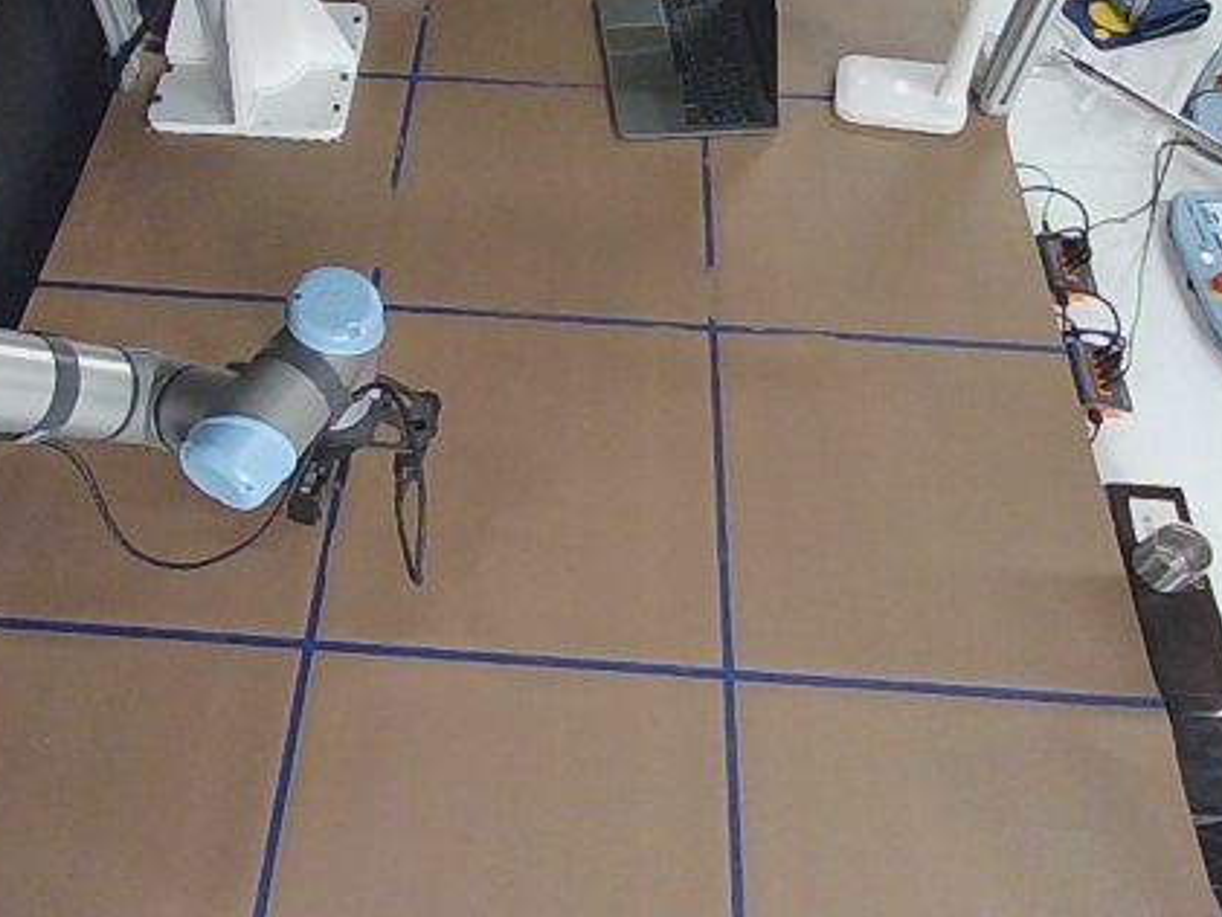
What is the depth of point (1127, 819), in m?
0.932
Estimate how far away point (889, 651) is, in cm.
101.9
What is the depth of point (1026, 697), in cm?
99.2
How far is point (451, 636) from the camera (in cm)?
102.7
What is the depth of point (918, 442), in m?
1.152
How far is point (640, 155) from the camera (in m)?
1.398
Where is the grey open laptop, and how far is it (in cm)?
(706, 59), 149.5 cm
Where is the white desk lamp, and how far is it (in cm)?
(880, 94), 143.4 cm
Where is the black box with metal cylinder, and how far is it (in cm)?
(1168, 555), 108.3 cm
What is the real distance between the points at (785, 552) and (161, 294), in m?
0.761
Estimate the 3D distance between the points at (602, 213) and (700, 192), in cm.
13.2
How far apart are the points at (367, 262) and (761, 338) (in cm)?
47.4
